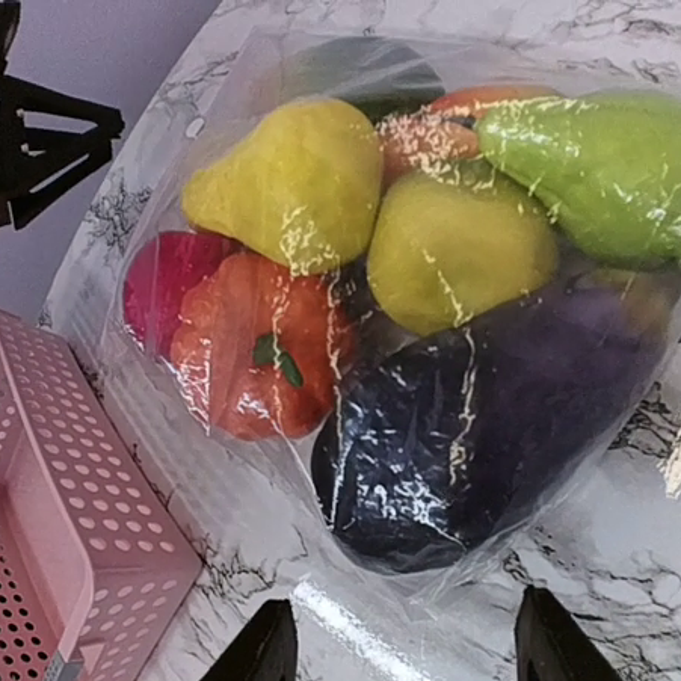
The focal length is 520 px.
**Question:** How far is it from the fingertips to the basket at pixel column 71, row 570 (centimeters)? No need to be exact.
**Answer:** 36

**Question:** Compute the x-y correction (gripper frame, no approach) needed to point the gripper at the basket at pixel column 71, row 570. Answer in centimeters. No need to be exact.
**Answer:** left by 25; down by 21

